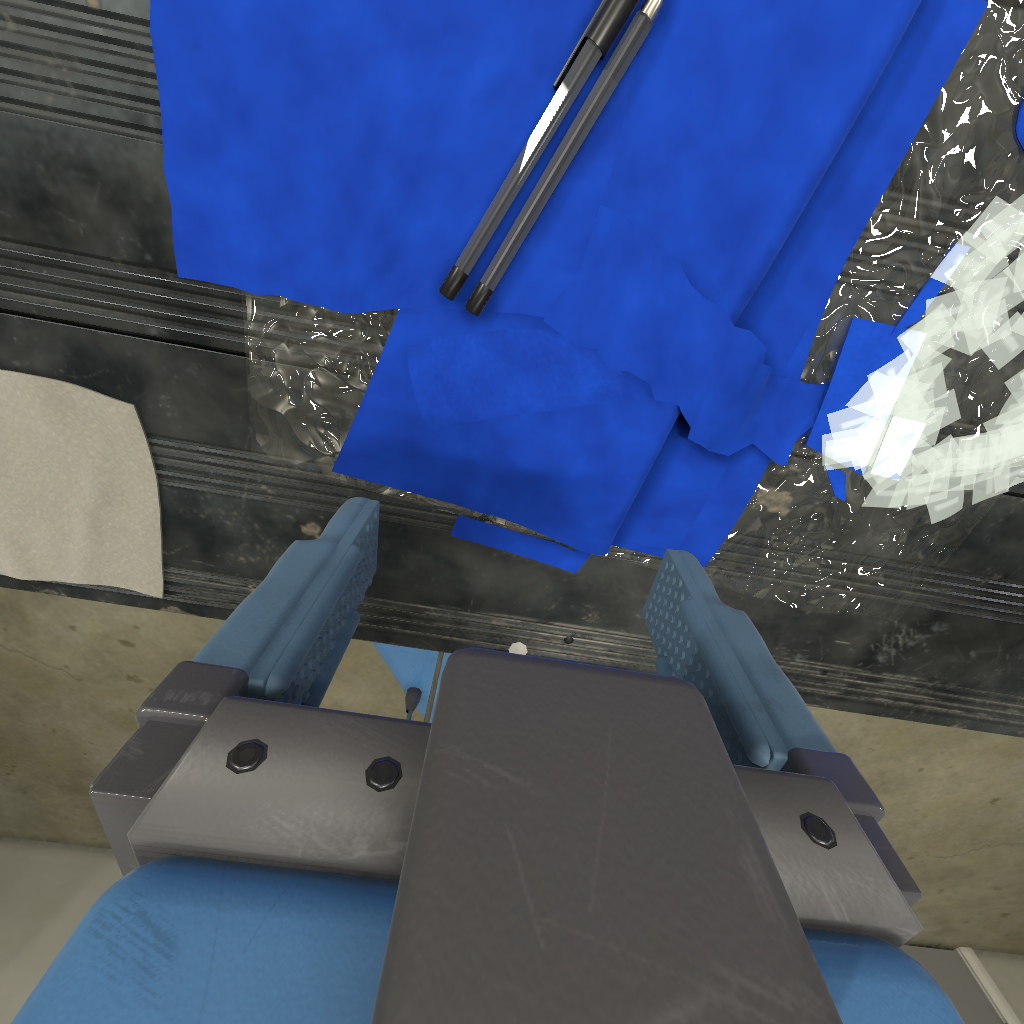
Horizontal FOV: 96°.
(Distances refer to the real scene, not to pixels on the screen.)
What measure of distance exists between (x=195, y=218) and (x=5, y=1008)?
7.191ft

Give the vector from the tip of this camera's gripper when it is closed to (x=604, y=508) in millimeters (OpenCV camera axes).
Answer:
(51, -18, 109)

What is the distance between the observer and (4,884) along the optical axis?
1.472 m

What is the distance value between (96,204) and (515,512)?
0.253 metres

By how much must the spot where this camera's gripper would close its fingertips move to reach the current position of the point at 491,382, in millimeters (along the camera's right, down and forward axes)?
(-13, -86, 90)

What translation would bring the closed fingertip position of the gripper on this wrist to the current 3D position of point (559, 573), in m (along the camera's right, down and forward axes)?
(0.029, 0.025, 0.148)

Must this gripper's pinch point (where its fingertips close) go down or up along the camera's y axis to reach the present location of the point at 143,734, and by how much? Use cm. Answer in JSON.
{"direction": "down", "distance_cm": 1.8}

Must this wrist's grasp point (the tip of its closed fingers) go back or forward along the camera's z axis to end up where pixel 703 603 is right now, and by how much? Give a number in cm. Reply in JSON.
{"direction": "back", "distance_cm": 2.9}

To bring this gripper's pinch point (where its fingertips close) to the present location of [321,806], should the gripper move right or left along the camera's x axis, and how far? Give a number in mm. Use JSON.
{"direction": "left", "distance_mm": 25}

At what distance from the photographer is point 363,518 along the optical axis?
13.6 cm

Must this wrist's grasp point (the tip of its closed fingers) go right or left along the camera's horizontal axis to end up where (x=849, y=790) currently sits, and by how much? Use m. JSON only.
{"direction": "right", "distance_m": 0.057}

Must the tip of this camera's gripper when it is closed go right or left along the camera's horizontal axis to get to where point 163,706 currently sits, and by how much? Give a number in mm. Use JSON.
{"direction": "left", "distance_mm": 57}

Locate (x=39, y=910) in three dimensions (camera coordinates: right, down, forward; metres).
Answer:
(-1.469, 1.239, 1.433)

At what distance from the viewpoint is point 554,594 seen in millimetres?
314

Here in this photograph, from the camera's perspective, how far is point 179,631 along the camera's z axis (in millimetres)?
1133

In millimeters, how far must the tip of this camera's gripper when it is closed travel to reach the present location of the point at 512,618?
177

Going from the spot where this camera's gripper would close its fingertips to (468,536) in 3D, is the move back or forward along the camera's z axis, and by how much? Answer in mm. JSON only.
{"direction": "forward", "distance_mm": 136}

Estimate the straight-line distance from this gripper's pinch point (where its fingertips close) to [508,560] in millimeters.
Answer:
145

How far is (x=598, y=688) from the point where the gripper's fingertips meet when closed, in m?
0.106

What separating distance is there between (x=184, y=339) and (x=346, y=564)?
20.9 centimetres
